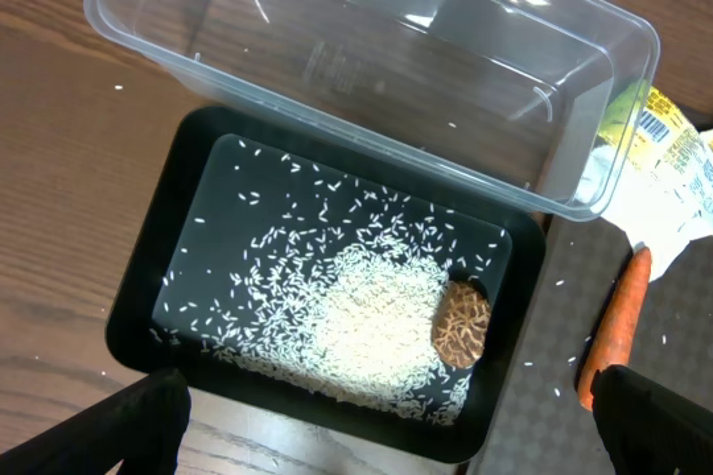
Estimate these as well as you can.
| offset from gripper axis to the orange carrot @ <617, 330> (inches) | 6.9 right; 5.5 down |
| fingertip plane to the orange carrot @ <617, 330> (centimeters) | 19.7 |
